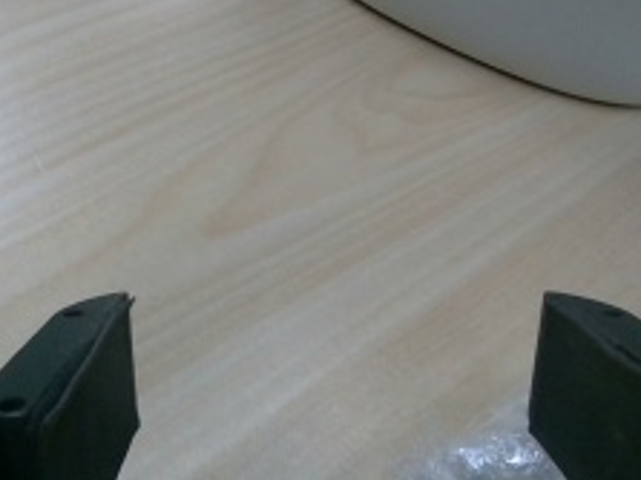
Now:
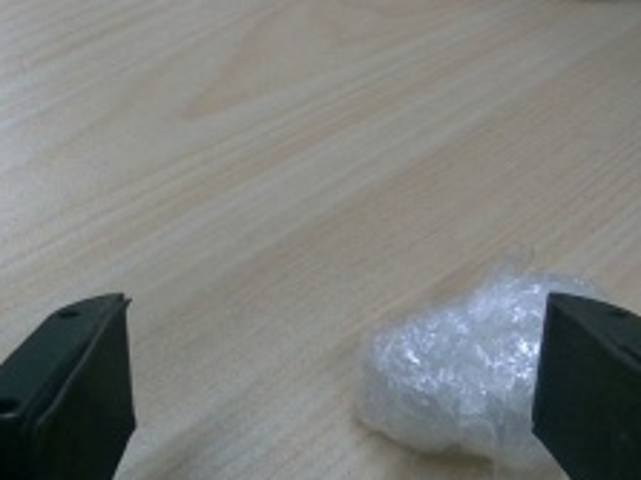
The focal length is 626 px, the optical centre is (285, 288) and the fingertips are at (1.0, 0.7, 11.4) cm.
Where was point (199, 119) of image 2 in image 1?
[224, 237]
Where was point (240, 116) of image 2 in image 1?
[265, 234]
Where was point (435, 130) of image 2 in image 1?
[466, 257]
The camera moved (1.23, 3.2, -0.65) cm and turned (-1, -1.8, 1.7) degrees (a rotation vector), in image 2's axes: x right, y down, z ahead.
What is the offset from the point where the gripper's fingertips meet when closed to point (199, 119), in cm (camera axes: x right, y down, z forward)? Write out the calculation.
In image 1: (224, 237)
Lens distortion: small
Corrected for the turn = (224, 237) rotated by (1, 1.8, -1.7) degrees = (242, 228)
Shift in y = 228 − 119 = 109 px
Pixels from centre = 228 − 288 = -60 px
Depth = (focal length × move down − pixels from centre × move ahead) / shift = (626 × 3.2 − (-60) × (-0.65)) / 109 = (2003.2 − 39) / 109 = 1964.2 / 109 = 18.0 cm
Right of the camera = (x − centre x) × depth / focal length = (199 − 285) × 18.0 / 626 = -2.5 cm
Down from the camera = (y − centre y) × depth / focal length = (119 − 288) × 18.0 / 626 = -4.9 cm
Offset = (right, down, depth) − fingertips = (-2.5, -4.9, 18.0) − (1.0, 0.7, 11.4) = (-3.5, -5.6, 6.6) cm
Would the fingertips close on that exact spot? no
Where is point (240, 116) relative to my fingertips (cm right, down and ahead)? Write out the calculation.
In image 1: (265, 234)
Lens distortion: small
Corrected for the turn = (265, 234) rotated by (1, 1.8, -1.7) degrees = (283, 223)
Shift in y = 223 − 116 = 107 px
Pixels from centre = 223 − 288 = -65 px
Depth = (focal length × move down − pixels from centre × move ahead) / shift = (626 × 3.2 − (-65) × (-0.65)) / 107 = (2003.2 − 42.25) / 107 = 1960.95 / 107 = 18.3 cm
Right of the camera = (x − centre x) × depth / focal length = (240 − 285) × 18.3 / 626 = -1.3 cm
Down from the camera = (y − centre y) × depth / focal length = (116 − 288) × 18.3 / 626 = -5.0 cm
Offset = (right, down, depth) − fingertips = (-1.3, -5.0, 18.3) − (1.0, 0.7, 11.4) = (-2.3, -5.7, 6.9) cm
Would the fingertips close on that exact spot? no
